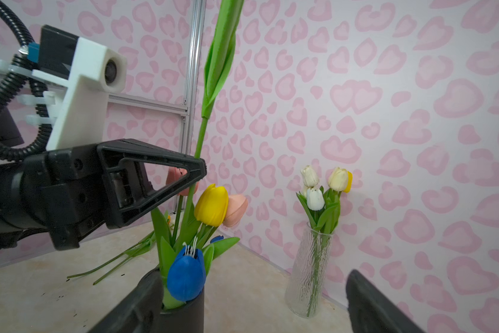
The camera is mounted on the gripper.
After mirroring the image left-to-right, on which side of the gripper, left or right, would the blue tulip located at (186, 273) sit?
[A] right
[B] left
[A] right
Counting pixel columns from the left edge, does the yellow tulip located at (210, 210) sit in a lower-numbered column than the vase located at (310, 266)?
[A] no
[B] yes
[B] yes
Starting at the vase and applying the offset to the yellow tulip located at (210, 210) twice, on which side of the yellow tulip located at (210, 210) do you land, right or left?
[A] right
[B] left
[B] left
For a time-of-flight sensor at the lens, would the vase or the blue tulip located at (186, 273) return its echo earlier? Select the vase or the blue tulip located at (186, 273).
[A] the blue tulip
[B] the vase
[A] the blue tulip
